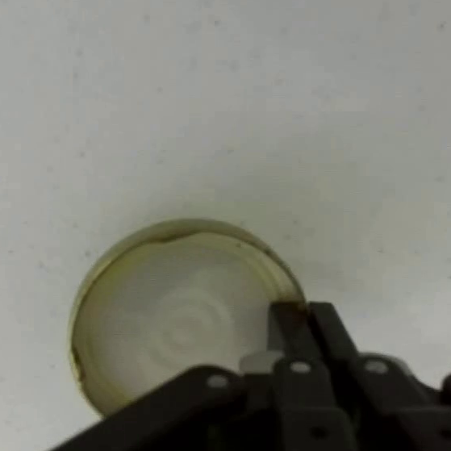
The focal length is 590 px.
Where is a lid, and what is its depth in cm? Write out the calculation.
Position in the image: (161, 314)
Edge pixels: (69, 340), (288, 266)
Span in pixels = sqrt((288 - 69)^2 + (340 - 266)^2) = 231 px
Actual span: about 6.3 cm
Depth = focal length * actual span / span in pixels = 590 * 6.3 / 231 = 16.1 cm
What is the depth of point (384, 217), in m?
0.181
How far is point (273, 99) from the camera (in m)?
0.159
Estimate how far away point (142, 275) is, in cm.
15.7
